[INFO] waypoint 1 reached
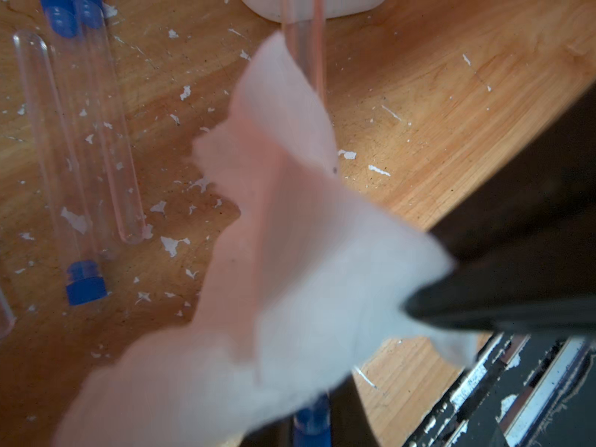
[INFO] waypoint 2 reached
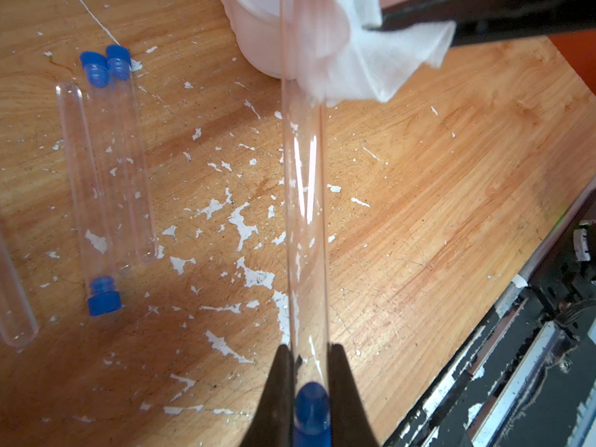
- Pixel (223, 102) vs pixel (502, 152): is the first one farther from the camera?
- no
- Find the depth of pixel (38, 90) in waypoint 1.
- The depth of pixel (38, 90) in waypoint 1 is 7 inches.
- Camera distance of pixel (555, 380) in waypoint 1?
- Along the camera's viewing axis, pixel (555, 380) in waypoint 1 is 7 inches out.
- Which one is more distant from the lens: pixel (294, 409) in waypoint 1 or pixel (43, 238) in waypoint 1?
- When pixel (294, 409) in waypoint 1 and pixel (43, 238) in waypoint 1 are compared by camera distance, the farther is pixel (43, 238) in waypoint 1.
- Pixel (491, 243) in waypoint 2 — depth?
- Along the camera's viewing axis, pixel (491, 243) in waypoint 2 is 10 inches out.
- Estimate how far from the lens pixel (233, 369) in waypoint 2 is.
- The distance from the camera to pixel (233, 369) in waypoint 2 is 7 inches.
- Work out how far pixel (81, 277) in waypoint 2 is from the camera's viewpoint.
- Along the camera's viewing axis, pixel (81, 277) in waypoint 2 is 7 inches out.
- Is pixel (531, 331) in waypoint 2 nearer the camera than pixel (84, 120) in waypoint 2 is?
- no
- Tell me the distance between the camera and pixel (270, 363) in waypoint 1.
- The camera's distance to pixel (270, 363) in waypoint 1 comes out to 3 inches.
